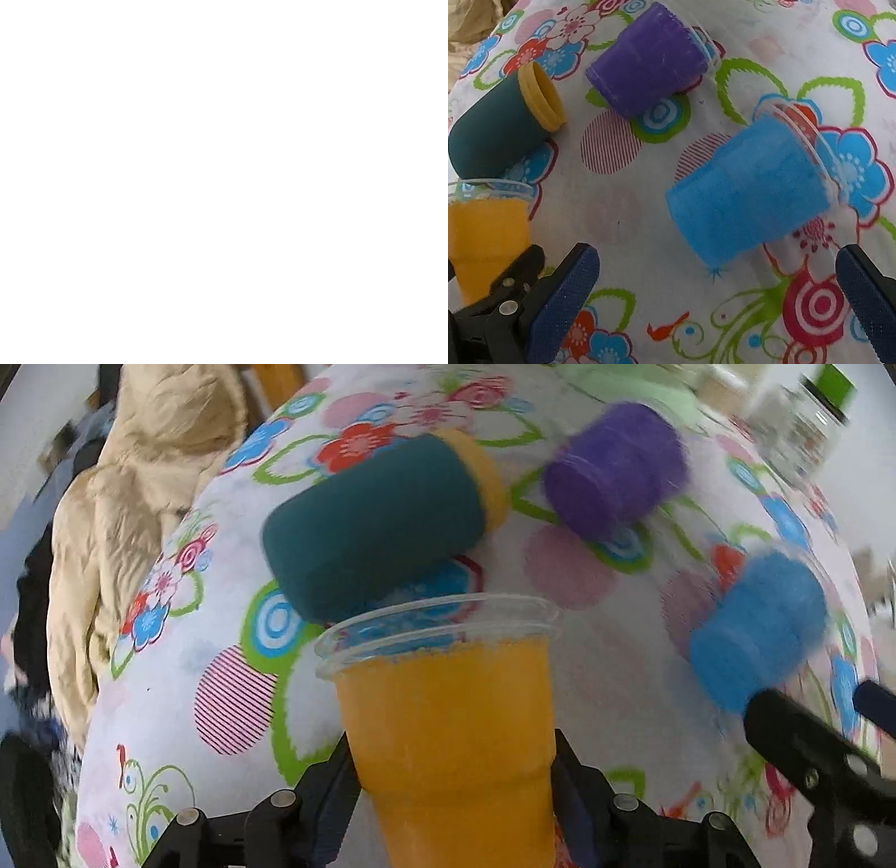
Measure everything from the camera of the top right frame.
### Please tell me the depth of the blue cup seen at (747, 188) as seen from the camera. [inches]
About 5.1in

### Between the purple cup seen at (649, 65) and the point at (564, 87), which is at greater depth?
The point at (564, 87)

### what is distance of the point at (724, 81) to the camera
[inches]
About 8.7in

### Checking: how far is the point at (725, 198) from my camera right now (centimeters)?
About 13.3cm

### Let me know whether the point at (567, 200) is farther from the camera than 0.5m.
No

